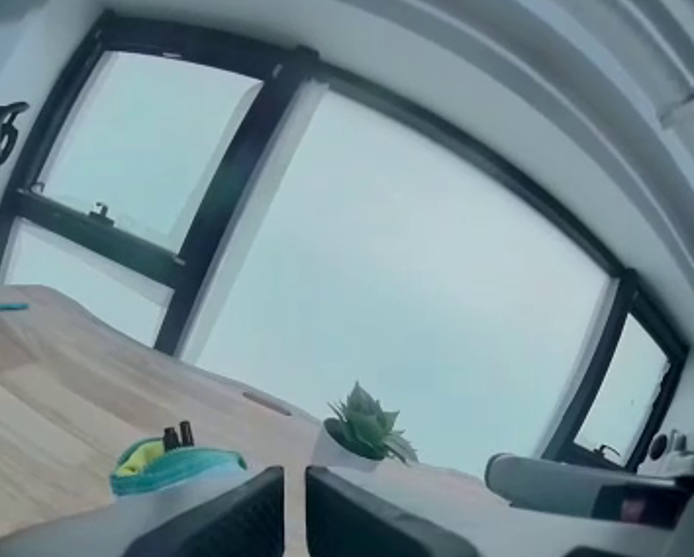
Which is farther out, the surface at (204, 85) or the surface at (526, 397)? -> surface at (526, 397)
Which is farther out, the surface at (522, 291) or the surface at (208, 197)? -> surface at (522, 291)
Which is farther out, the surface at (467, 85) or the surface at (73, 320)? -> surface at (467, 85)
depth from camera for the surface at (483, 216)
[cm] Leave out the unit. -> 112.1
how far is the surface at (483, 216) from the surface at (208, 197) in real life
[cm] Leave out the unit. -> 97.3
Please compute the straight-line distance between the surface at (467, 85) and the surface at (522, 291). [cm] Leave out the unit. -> 76.6
